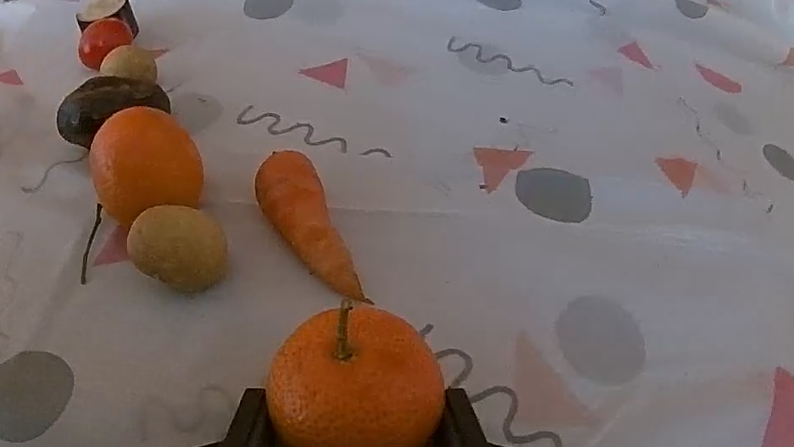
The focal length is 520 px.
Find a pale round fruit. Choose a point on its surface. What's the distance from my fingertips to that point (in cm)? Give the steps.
Where the fingertips would meet: at (356, 405), depth: about 12.9 cm
Pale round fruit: at (176, 247), depth: about 14.0 cm
Ahead = object depth - fingertip depth = 14.0 - 12.9 = 1.1 cm
Right of the fingertips: about -5.0 cm
Down from the fingertips: about -4.1 cm
Total distance = sqrt(ahead^2 + right^2 + down^2) = sqrt(1.1^2 + (-5.0)^2 + (-4.1)^2) = 6.6 cm
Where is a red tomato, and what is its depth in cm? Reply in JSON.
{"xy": [104, 41], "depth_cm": 23.0}
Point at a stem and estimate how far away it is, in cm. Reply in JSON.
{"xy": [343, 343], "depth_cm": 10.4}
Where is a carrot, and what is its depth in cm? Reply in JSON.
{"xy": [306, 220], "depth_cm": 15.5}
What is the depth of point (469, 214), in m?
0.175
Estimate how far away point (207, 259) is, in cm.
14.3
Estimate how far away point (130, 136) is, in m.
0.148
